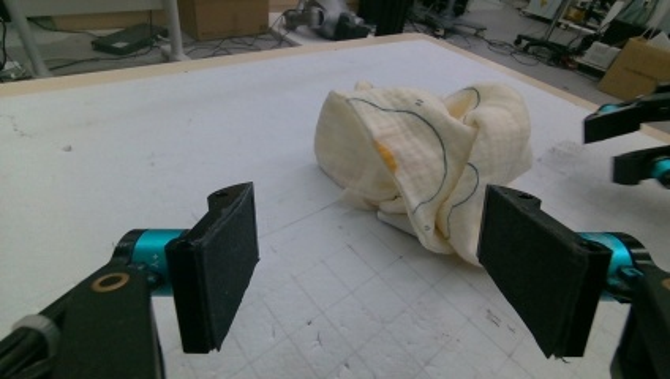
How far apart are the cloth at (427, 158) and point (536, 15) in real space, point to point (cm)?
Looks like 515.6 cm.
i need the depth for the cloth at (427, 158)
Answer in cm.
About 19.1 cm from the camera.
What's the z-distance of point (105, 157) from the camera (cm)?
Point (105, 157) sits about 23.1 cm away.
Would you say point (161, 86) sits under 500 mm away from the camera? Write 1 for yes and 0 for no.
1
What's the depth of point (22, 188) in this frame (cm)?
19.9 cm from the camera.
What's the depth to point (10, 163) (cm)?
The depth is 21.3 cm.
